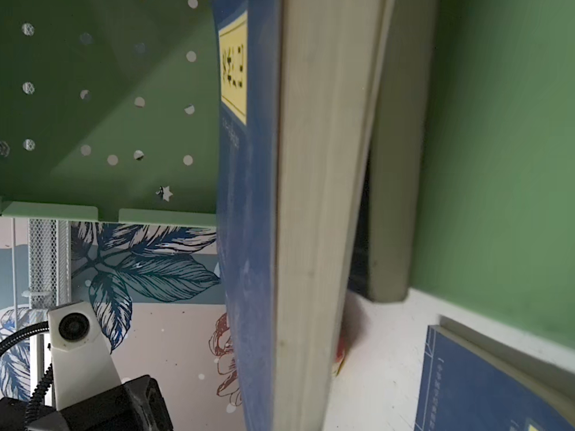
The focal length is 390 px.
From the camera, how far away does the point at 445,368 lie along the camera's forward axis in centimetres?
23.2

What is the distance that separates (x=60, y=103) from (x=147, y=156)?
2.15 inches

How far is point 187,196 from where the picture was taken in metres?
0.259

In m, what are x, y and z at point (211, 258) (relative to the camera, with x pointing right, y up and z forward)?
(-0.129, -0.071, 0.660)

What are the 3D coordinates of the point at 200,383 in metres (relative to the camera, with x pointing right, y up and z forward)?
(-0.156, -0.286, 0.677)

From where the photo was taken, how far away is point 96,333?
1.026 feet

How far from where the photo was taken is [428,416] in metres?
0.244

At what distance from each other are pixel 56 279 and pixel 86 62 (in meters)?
0.423

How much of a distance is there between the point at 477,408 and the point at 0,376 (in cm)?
68.9

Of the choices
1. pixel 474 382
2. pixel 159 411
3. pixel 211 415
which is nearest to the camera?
pixel 474 382

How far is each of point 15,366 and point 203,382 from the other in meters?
0.295

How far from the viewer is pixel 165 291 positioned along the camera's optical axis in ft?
2.119

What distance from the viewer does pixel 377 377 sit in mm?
325

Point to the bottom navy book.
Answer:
(395, 155)

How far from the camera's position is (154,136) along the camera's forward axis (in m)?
0.252

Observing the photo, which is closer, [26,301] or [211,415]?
[26,301]

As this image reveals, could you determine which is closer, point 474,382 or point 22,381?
point 474,382

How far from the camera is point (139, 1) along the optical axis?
24.7 cm
